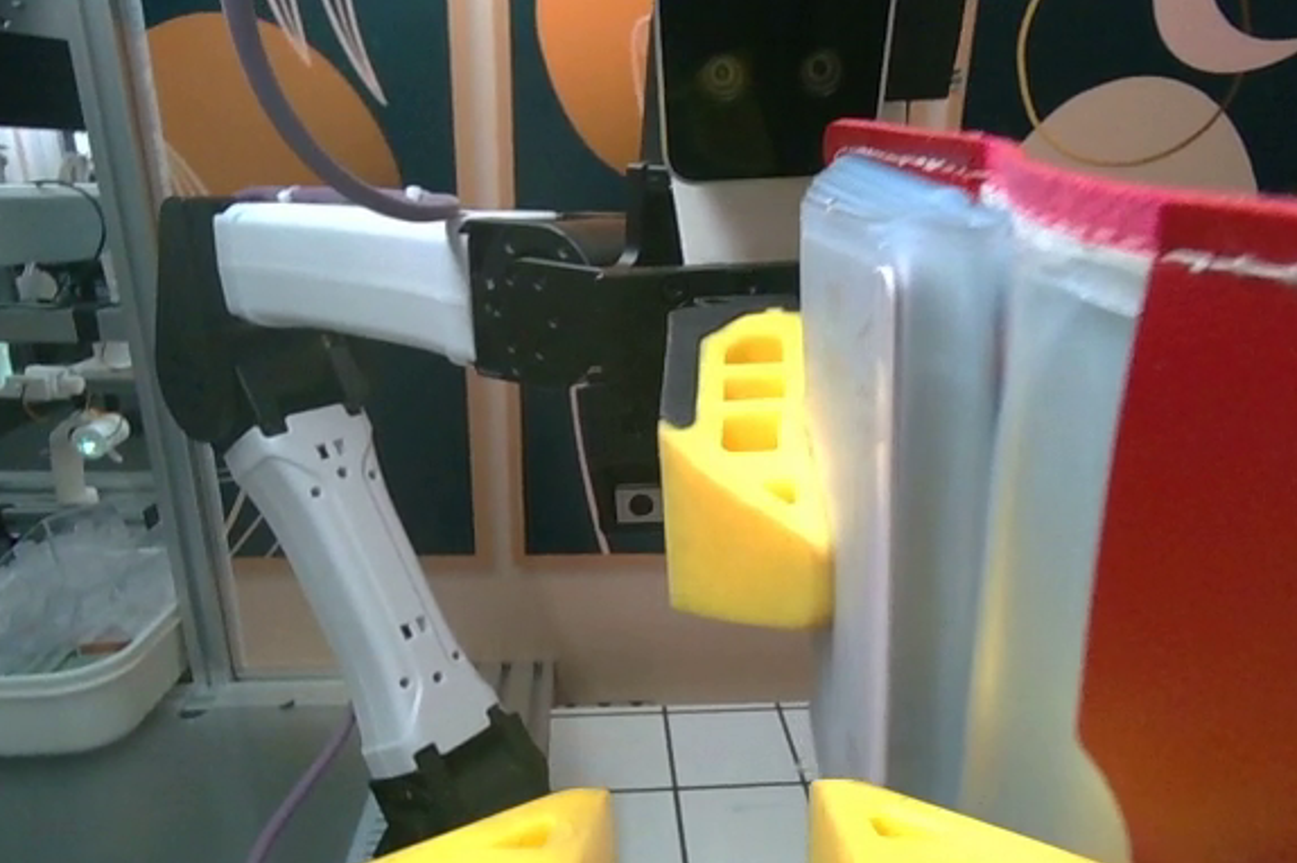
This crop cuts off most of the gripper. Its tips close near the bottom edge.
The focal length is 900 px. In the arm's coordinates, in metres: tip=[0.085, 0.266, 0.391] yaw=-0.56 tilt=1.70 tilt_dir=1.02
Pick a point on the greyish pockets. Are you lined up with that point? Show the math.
Greyish pockets: pixel (918, 471)
Going straight down, the gripper lands: below the picture
Error right in the picture ≈ 0.020 m
Error up in the picture ≈ 0.010 m
Picture right, in the arm's axes = (cos(yaw), sin(yaw)) = (cos(-0.56), sin(-0.56)) = (0.847, -0.531)
Picture up, in the arm's axes = (-sin(yaw), cos(yaw)) = (0.531, 0.847)
Move = error right × picture right + error up × picture up = 0.020 × (0.847, -0.531) + 0.010 × (0.531, 0.847) = (0.022, -0.002) m
Goal = tip + move = (0.085, 0.266) + (0.022, -0.002) = (0.107, 0.264) m
Length of the move = √(0.022² + (-0.002)²) = 0.022 m
Lined up (within 0.02 m)? 0.022 ≥ 0.02, so no
